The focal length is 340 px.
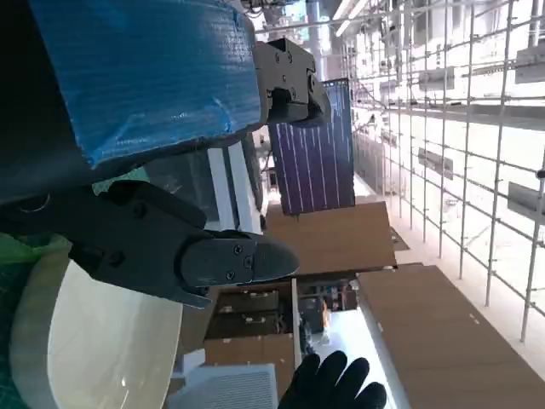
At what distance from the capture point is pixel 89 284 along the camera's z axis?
349 millimetres

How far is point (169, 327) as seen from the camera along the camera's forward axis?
1.502 ft

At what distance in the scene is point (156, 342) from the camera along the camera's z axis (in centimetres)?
44.4

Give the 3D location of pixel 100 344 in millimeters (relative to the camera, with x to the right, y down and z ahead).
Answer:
(-184, 149, 358)

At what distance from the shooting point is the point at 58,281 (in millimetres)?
254

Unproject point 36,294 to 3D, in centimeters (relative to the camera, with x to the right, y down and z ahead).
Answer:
(-18.1, 6.7, 25.4)

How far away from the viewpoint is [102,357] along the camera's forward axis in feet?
1.181

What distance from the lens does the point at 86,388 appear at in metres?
0.327

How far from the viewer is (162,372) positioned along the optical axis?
0.426 meters

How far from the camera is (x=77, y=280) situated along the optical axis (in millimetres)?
331

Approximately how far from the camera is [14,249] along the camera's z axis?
255 mm
